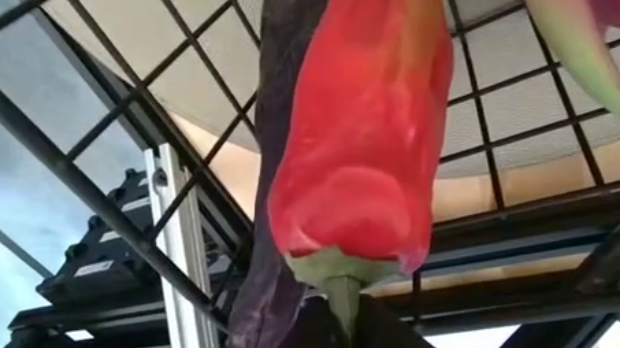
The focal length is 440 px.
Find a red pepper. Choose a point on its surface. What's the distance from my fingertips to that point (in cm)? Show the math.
Where the fingertips would meet: at (340, 314), depth ≈ 10.9 cm
Red pepper: at (351, 189), depth ≈ 9.3 cm
Forward = object depth - fingertip depth = 9.3 - 10.9 = -1.6 cm
Right of the fingertips ≈ 0.1 cm
Down from the fingertips ≈ -2.9 cm
Straight-line distance = sqrt(forward^2 + right^2 + down^2) = sqrt((-1.6)^2 + 0.1^2 + (-2.9)^2) = 3.3 cm
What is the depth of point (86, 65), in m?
0.220
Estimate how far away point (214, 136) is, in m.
0.241
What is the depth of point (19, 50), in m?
1.059
